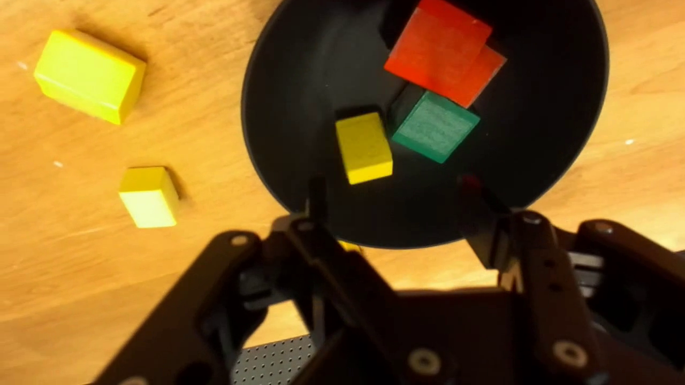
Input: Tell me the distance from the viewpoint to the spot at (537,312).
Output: 7.7 centimetres from the camera.
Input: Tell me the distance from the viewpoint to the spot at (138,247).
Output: 33.5 centimetres from the camera.
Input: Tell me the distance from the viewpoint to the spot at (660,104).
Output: 24.8 centimetres from the camera.
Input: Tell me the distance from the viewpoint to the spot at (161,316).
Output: 8.3 centimetres from the camera.
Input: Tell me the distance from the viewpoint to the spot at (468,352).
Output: 7.6 centimetres from the camera.
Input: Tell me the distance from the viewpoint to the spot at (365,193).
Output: 27.0 centimetres from the camera.
